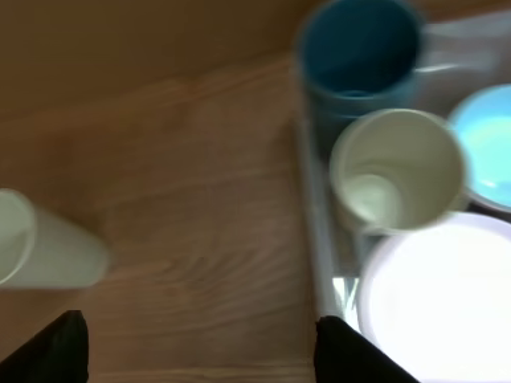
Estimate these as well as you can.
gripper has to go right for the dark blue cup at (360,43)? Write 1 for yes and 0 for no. 1
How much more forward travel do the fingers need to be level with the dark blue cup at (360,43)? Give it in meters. approx. 0.29 m
